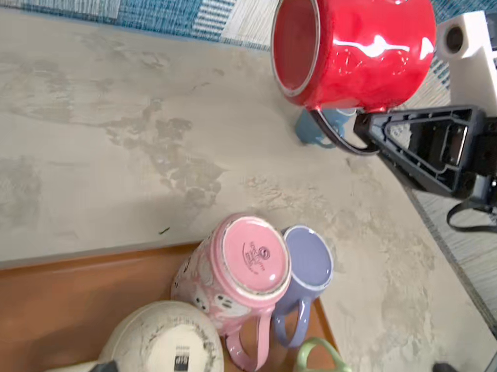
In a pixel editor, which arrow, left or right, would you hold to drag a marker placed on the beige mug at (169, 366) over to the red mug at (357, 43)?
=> Right.
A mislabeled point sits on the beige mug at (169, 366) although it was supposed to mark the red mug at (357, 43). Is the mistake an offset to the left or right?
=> Left.
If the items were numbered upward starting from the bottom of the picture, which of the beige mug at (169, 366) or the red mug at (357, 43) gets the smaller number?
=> The beige mug.
